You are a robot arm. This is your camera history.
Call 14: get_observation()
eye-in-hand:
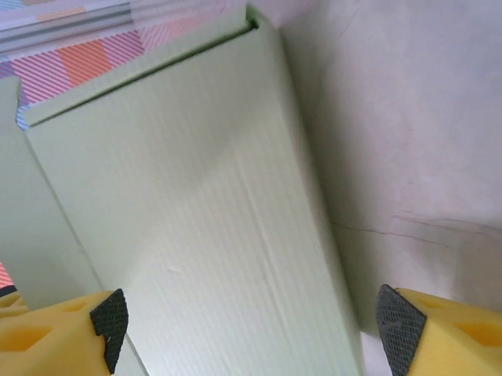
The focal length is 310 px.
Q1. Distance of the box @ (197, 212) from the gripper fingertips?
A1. 4.3 cm.

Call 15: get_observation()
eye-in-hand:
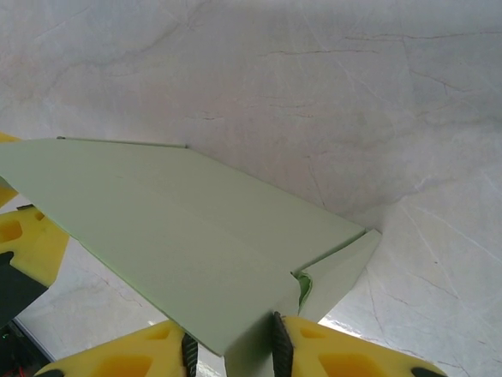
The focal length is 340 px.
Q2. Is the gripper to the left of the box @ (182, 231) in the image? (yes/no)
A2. No.

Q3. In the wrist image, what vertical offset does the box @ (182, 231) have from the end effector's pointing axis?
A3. 1.3 cm up.

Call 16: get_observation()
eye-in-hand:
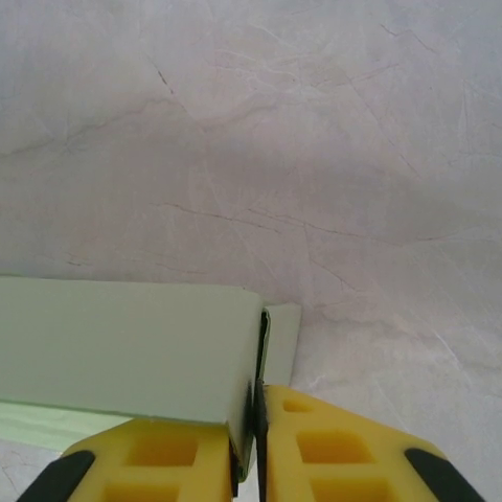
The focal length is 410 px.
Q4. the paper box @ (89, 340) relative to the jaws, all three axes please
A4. 3.3 cm to the left, 1.8 cm up, 0.1 cm forward.

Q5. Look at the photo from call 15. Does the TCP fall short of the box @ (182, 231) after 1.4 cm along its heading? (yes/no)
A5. Yes.

